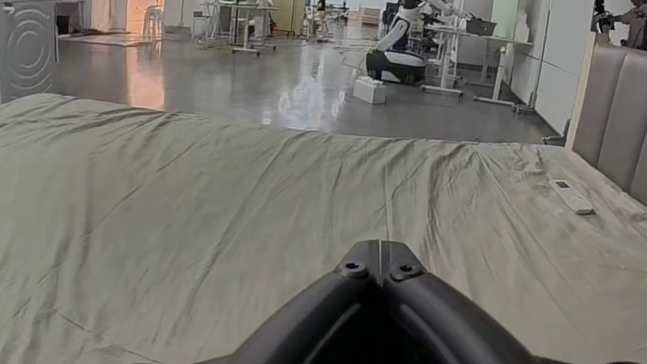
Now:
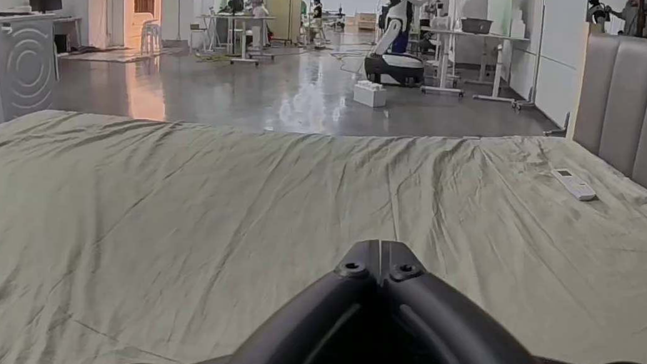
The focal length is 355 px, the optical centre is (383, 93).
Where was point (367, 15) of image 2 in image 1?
[371, 10]
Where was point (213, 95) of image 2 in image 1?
[213, 83]
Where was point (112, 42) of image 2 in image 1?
[115, 26]
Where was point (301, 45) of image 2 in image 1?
[304, 38]
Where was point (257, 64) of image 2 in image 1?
[259, 55]
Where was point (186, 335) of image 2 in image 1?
[172, 336]
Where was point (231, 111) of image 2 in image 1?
[230, 100]
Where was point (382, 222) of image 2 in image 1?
[375, 227]
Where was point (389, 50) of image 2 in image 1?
[391, 47]
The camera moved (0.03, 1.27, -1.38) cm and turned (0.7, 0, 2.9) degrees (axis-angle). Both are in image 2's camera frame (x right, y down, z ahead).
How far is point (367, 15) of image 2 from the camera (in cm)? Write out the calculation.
In image 1: (371, 10)
Lens distortion: small
Without the rotation = (371, 10) rotated by (-0.7, 0, -2.9) degrees = (367, 15)
Shift in x = 367 - 367 = 0 px, too small to triangulate
Depth ≈ 690.2 cm
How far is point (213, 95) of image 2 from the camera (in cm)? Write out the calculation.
In image 1: (213, 83)
Lens distortion: too large to triangulate
Depth ≈ 349.2 cm
